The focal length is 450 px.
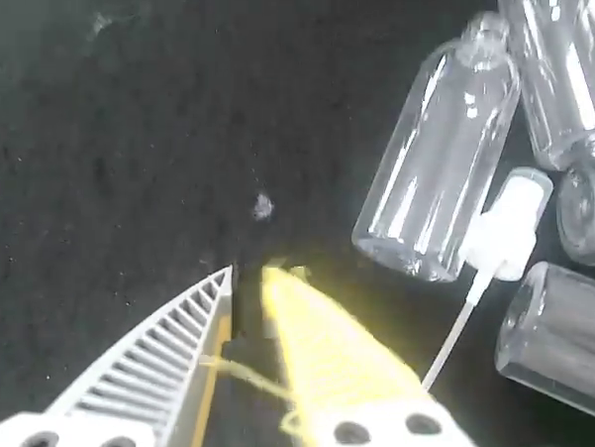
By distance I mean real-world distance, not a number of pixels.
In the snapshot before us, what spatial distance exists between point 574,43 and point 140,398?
0.20 metres

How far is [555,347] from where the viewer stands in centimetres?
13.6

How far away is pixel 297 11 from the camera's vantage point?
9.88 inches

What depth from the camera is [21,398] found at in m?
0.20

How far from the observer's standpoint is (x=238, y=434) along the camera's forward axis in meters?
0.18

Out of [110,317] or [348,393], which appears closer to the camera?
[348,393]

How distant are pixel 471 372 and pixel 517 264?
0.146 feet

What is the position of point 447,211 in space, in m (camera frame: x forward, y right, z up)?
(0.160, 0.053, 0.004)

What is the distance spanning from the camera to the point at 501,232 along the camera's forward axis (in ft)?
0.55

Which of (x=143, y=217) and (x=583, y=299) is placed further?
(x=143, y=217)

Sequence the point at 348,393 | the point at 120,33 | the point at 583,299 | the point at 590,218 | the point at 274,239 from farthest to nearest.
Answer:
1. the point at 120,33
2. the point at 274,239
3. the point at 590,218
4. the point at 583,299
5. the point at 348,393

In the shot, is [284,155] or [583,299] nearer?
[583,299]

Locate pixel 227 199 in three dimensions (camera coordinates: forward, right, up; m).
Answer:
(0.217, -0.034, 0.012)

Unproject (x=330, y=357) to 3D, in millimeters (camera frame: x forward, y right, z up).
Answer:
(94, 7, -28)

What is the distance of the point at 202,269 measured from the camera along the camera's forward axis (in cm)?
20.7

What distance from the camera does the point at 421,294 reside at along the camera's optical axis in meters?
0.19

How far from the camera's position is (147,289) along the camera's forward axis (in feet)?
0.68

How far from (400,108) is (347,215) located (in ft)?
0.20

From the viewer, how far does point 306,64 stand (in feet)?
0.78

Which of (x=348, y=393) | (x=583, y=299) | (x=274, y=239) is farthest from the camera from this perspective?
(x=274, y=239)

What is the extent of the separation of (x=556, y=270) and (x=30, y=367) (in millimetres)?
219

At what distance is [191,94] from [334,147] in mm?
87

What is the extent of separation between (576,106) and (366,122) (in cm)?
8.5
